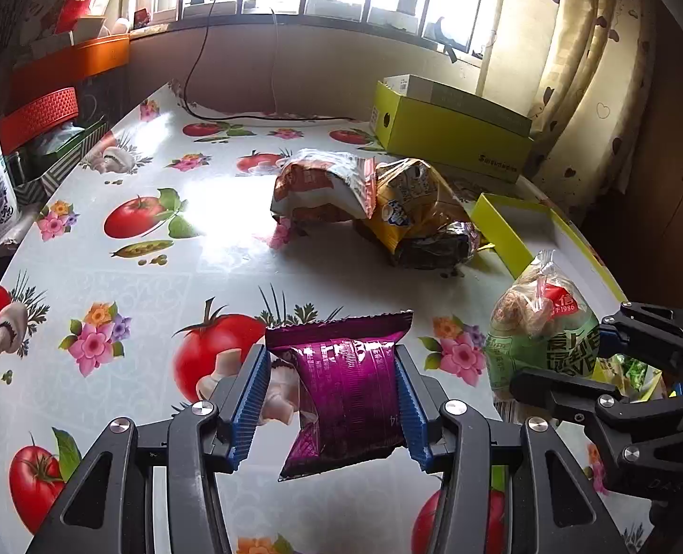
- Which is farther from the spot the photo was taken from, point (441, 181) or point (510, 152)?
- Point (510, 152)
- Let me check the distance from point (441, 181) to point (517, 334). Use cm. Round it.
- 13 centimetres
- From the camera, how far is point (265, 166) (cm)? Round it.
- 32 centimetres
- Which object has the greater depth, point (427, 54) or point (517, 334)?
- Point (427, 54)
- What depth would a depth sensor at the camera report for point (173, 66) (cm)? Round it.
- 43 centimetres
- How far is point (265, 166) located from point (427, 54) (cm)? Round it.
- 54 centimetres
